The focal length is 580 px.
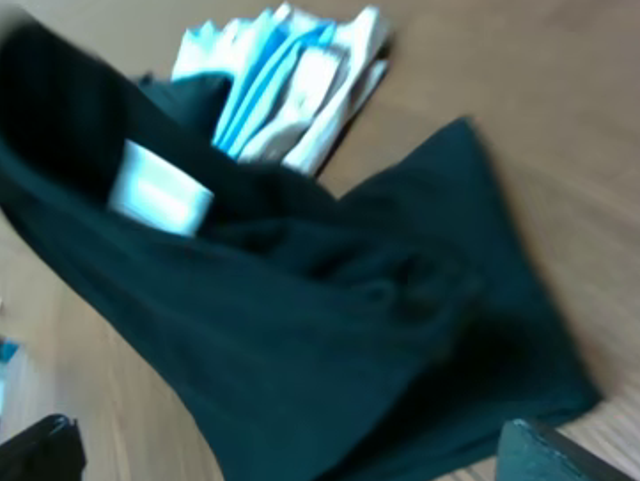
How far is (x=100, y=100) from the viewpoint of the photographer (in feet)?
0.566

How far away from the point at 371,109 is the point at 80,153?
0.312 m

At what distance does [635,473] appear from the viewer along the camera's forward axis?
0.218m

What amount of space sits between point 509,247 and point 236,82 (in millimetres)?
267

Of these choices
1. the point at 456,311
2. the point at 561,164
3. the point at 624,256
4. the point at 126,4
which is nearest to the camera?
the point at 456,311

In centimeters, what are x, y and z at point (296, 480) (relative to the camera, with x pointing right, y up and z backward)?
(-1.2, -11.8, -28.4)

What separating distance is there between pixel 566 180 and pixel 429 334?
5.61 inches

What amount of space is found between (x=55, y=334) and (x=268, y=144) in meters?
0.447

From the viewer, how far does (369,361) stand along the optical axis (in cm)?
21.1

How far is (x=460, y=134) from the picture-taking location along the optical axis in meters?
0.349

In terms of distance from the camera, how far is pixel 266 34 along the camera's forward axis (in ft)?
1.514

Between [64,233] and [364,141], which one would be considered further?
[364,141]

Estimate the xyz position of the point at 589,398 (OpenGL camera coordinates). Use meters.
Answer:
(0.108, -0.064, -0.237)

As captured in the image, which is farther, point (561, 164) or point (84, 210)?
point (561, 164)

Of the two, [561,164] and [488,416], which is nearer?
[488,416]

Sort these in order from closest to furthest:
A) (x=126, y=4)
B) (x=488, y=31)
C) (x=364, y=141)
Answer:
(x=488, y=31) < (x=364, y=141) < (x=126, y=4)

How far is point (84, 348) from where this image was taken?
63.4 cm

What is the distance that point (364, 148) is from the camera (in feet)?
1.432

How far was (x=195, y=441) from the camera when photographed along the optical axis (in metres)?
0.410

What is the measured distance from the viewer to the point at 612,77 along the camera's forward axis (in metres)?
0.308

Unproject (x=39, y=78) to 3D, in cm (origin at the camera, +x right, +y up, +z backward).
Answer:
(-8.3, 4.8, -16.5)

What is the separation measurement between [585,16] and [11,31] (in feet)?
1.024

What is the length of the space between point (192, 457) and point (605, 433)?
0.279 metres
